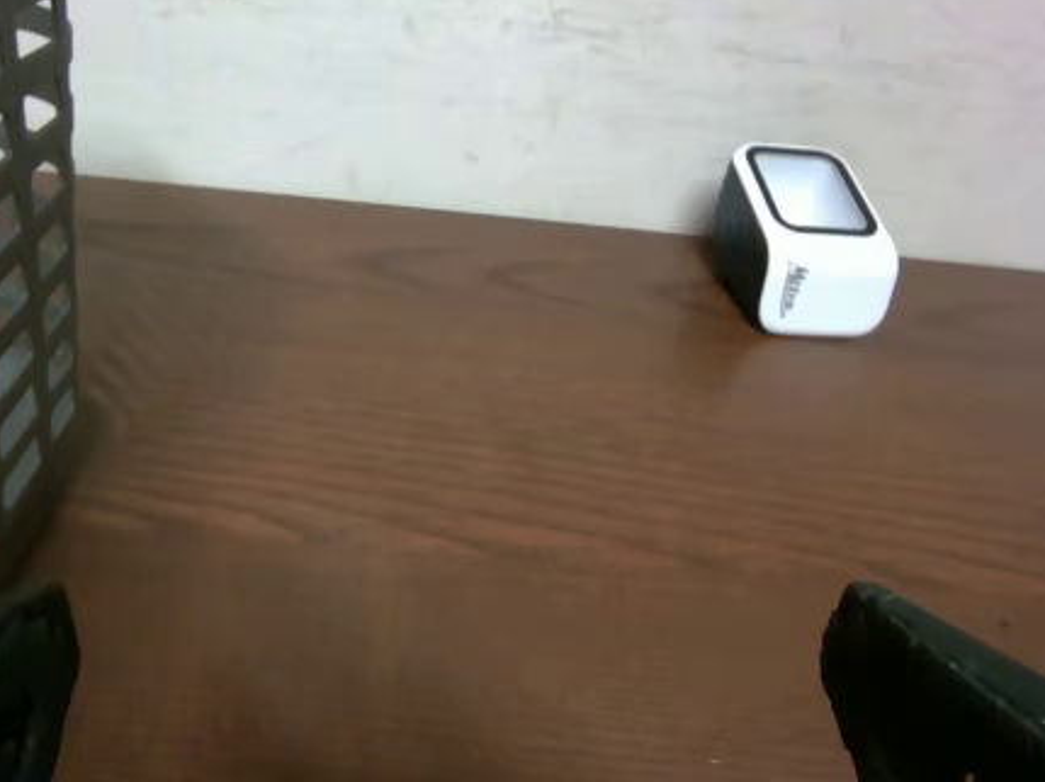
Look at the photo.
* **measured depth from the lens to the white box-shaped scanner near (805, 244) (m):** 0.478
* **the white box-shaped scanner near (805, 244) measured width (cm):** 11.5
